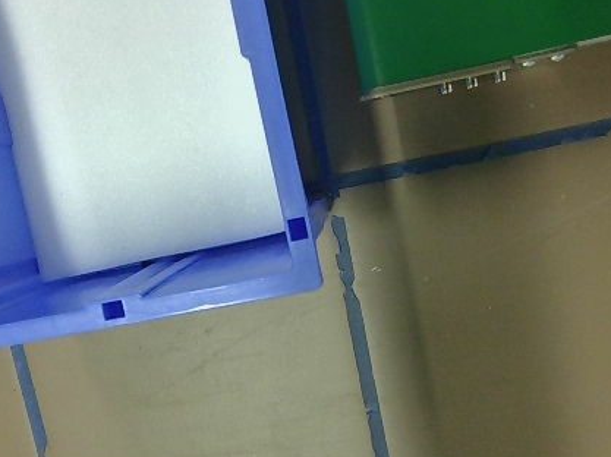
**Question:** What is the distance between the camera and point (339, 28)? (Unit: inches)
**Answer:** Depth: 17.1 in.

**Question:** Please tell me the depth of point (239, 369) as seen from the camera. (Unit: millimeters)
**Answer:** Its depth is about 467 mm.

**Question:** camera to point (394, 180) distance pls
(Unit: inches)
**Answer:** It's 17.4 in away.

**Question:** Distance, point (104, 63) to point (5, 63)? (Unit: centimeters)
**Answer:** It comes to 6.3 cm.

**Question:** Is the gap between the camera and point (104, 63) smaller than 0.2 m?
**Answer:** No.

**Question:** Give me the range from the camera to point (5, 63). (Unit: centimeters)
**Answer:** Looks like 42.1 cm.

